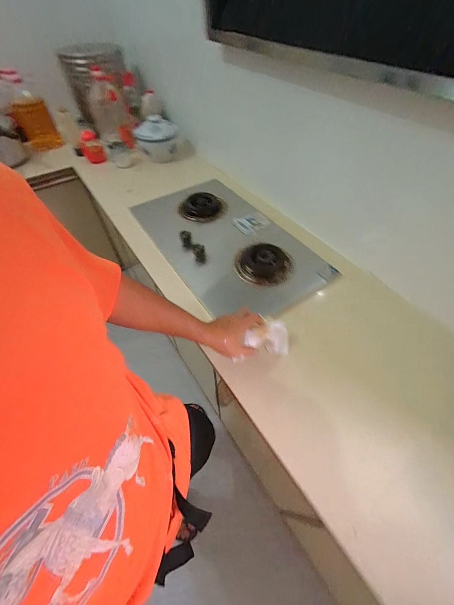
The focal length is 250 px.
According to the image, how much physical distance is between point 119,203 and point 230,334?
3.633 feet

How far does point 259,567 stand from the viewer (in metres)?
1.04

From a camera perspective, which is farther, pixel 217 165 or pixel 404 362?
pixel 217 165

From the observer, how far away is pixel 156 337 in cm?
160.0

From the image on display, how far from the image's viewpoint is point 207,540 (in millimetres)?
1089

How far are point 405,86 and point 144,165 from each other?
43.19 inches

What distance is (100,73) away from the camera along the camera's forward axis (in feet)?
3.97

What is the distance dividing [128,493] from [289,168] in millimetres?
1251

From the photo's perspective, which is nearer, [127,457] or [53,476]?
[53,476]

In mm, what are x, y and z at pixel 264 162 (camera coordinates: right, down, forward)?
(171, -639, 1160)

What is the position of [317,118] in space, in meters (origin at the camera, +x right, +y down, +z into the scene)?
(0.291, -0.593, 0.817)

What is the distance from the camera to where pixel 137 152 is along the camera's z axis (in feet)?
4.30

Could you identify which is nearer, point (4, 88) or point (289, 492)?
point (289, 492)

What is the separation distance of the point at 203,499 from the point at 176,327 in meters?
1.11

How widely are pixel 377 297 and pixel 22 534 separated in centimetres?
94.3

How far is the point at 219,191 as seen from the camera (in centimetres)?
112.7

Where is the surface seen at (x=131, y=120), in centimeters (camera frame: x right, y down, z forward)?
(-50.9, -97.0, 135.1)

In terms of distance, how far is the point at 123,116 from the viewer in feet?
4.42

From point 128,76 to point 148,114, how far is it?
0.654ft

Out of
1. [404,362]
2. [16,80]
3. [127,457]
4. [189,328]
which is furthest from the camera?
[16,80]

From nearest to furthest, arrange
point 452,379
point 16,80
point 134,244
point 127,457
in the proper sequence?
point 127,457 < point 452,379 < point 134,244 < point 16,80

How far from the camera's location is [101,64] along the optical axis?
121.0 centimetres

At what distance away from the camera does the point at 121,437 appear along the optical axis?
0.25 meters
